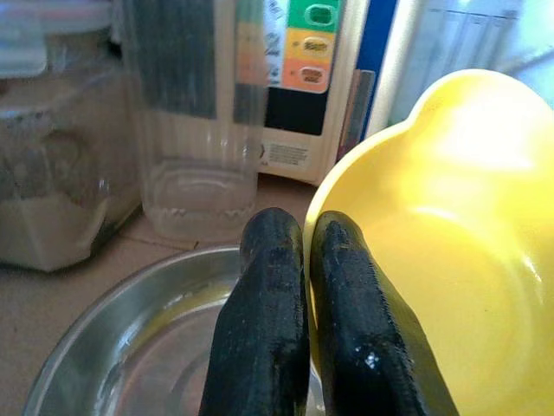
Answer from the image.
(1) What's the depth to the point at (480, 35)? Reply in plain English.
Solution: I'd estimate 8.4 in.
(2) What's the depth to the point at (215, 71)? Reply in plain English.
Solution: I'd estimate 8.4 in.
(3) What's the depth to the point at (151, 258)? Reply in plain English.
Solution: I'd estimate 9.3 in.
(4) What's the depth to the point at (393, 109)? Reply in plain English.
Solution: I'd estimate 9.9 in.
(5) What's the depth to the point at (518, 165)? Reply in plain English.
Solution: I'd estimate 5.2 in.
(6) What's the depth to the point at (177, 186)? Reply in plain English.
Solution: I'd estimate 9.8 in.
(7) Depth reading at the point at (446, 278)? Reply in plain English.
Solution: I'd estimate 5.5 in.
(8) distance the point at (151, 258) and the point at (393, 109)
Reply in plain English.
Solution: Best guess: 8.0 in.
